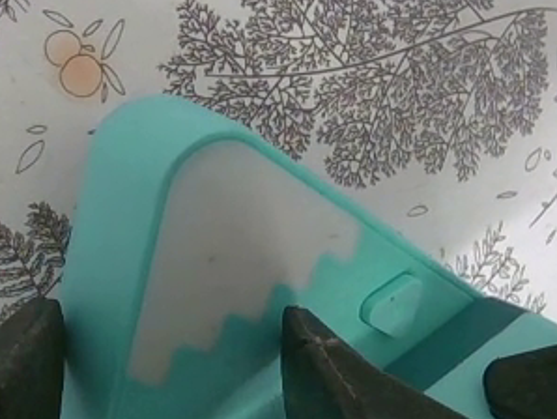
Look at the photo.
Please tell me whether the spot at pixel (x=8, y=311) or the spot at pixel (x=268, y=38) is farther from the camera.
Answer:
spot at pixel (x=268, y=38)
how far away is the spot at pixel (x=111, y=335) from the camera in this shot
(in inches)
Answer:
5.3
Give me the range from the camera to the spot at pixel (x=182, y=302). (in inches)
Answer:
5.4
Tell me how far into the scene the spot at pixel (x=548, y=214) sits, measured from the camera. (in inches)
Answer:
10.1
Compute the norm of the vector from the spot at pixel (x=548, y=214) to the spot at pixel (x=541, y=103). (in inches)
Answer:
1.4
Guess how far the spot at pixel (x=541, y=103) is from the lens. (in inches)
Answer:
9.8
